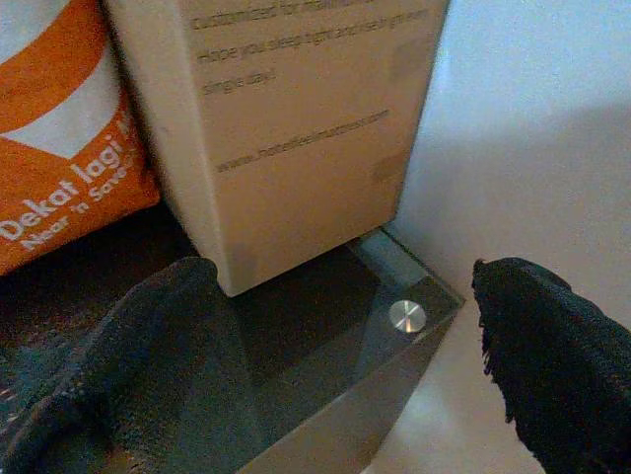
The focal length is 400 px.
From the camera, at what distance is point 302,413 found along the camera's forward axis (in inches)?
11.22

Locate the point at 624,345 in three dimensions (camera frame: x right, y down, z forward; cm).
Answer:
(5.0, 1.8, 6.4)

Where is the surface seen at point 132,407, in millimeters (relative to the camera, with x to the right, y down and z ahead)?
(-29, 27, 62)

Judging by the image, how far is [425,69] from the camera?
30.3cm

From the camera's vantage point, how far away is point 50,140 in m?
0.29

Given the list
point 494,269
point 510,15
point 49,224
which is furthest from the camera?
point 49,224

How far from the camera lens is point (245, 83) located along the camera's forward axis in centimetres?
22.5

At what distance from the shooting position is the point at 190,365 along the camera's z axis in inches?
3.21

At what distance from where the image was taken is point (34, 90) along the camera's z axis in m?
0.26

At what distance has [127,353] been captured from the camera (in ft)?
0.21

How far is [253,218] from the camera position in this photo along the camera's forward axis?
297 mm

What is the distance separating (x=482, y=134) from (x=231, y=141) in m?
0.19

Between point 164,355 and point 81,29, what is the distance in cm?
29.7

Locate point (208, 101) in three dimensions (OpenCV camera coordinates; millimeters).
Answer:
(-59, -74, 220)

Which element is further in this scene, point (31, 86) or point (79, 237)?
point (79, 237)

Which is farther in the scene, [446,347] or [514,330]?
[446,347]

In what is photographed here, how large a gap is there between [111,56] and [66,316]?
0.21 meters

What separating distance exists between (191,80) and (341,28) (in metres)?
0.10

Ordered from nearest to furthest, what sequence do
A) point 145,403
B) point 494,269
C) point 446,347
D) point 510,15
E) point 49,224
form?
point 145,403 < point 494,269 < point 510,15 < point 49,224 < point 446,347

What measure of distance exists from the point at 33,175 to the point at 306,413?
0.868ft

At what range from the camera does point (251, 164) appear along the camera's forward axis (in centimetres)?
26.4

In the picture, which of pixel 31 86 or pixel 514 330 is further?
pixel 31 86

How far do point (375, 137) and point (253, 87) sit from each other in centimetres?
12.1
